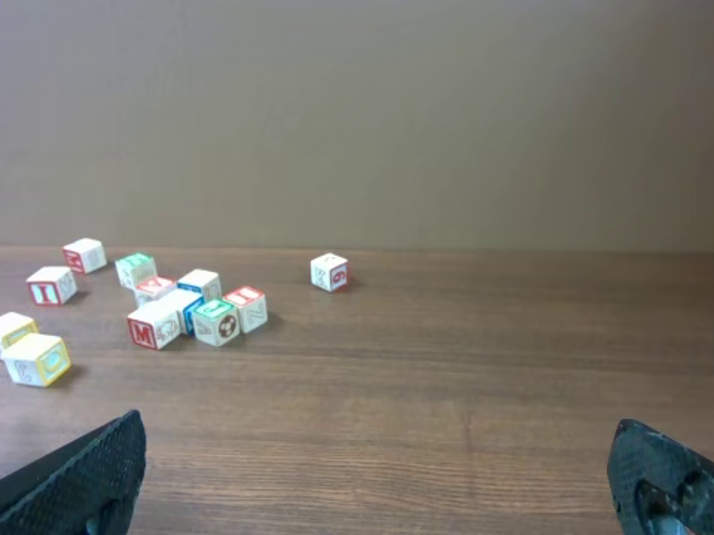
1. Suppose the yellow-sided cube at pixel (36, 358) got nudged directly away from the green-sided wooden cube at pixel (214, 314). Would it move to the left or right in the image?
left
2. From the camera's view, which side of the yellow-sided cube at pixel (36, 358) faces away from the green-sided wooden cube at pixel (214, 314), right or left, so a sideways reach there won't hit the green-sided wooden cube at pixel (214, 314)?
left
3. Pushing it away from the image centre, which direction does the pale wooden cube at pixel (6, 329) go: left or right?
left
